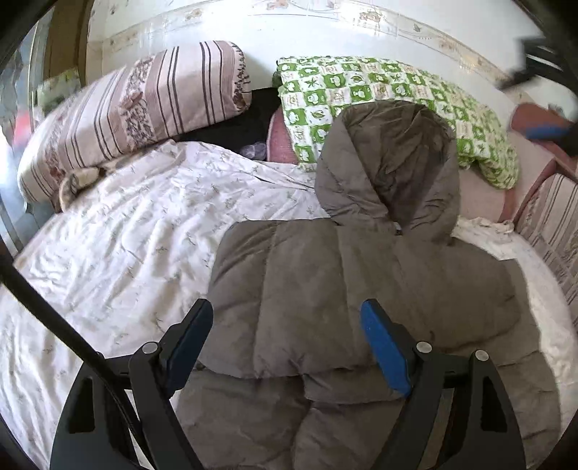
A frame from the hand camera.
1. Estimate depth: the surface at column 102, row 205. (in centimetres)
33.7 cm.
2. Estimate depth: the surface at column 182, row 400. (in centimetres)
13.0 cm.
3. Estimate depth: the surface at column 440, row 313. (in centimetres)
15.7 cm.
4. Estimate depth: the surface at column 435, row 363. (in centimetres)
5.8 cm.
5. Estimate depth: the surface at column 473, row 229. (in centimetres)
43.3 cm.
